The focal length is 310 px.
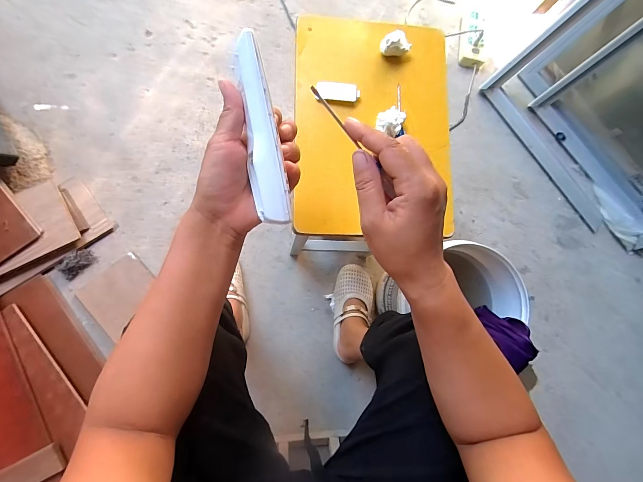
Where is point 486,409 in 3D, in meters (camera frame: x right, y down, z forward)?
(0.155, 0.160, 0.286)

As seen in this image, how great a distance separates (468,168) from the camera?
3.121 ft

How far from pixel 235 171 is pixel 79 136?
823 mm

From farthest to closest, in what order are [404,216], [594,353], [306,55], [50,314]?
[594,353] > [50,314] > [306,55] > [404,216]

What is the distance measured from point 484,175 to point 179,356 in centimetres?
96.3

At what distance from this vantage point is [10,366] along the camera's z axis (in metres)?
0.686

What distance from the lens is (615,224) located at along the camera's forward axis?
949 millimetres

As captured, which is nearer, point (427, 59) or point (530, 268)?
point (427, 59)

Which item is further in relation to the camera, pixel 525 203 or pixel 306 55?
pixel 525 203

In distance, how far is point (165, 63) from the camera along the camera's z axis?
88.7 cm

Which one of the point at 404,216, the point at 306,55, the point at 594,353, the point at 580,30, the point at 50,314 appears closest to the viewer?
the point at 404,216

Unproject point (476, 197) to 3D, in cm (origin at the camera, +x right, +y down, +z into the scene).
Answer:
(46.3, -12.8, 93.0)

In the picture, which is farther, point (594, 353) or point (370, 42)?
point (594, 353)

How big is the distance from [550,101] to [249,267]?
1.009m

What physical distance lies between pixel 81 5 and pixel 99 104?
287mm

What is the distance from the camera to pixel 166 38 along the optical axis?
0.889m

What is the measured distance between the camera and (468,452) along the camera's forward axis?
306 millimetres

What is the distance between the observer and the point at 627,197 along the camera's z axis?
935 mm

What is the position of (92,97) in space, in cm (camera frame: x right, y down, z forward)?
(-62.6, -38.9, 83.4)

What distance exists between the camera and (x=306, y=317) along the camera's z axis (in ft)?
2.695

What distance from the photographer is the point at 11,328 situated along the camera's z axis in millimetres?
696

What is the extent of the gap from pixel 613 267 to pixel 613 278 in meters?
0.032

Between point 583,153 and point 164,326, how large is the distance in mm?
1214
